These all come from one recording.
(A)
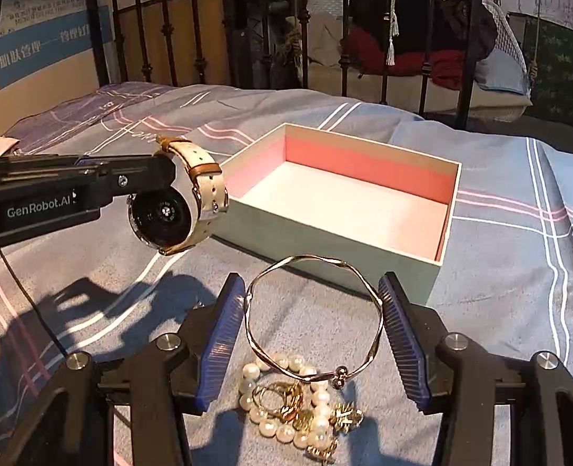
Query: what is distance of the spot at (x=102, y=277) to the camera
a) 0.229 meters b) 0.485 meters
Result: a) 0.229 meters
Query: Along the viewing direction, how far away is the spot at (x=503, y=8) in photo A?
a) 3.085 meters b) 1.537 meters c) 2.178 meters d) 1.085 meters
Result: b) 1.537 meters
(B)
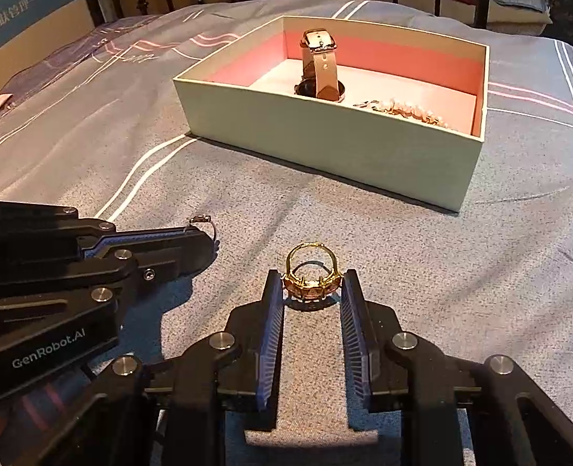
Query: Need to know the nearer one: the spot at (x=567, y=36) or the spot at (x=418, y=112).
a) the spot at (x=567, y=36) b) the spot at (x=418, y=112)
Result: b) the spot at (x=418, y=112)
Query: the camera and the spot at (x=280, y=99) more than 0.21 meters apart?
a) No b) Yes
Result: a) No
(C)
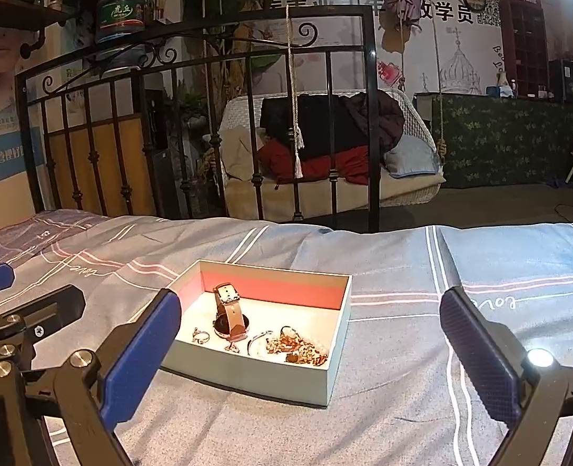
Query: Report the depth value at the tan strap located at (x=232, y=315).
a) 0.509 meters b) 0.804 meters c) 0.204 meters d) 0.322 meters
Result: d) 0.322 meters
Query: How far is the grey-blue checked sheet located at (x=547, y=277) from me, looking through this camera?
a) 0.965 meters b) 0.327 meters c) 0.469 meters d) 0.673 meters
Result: b) 0.327 meters
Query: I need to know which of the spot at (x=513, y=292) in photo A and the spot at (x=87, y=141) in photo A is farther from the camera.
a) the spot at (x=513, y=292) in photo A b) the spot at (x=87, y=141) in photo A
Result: b) the spot at (x=87, y=141) in photo A
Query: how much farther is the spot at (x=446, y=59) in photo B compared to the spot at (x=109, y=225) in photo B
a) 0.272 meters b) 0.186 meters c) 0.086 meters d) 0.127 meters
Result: c) 0.086 meters
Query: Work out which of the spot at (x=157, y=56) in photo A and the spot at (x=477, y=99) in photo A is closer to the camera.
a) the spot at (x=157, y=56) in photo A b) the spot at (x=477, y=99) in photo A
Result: a) the spot at (x=157, y=56) in photo A
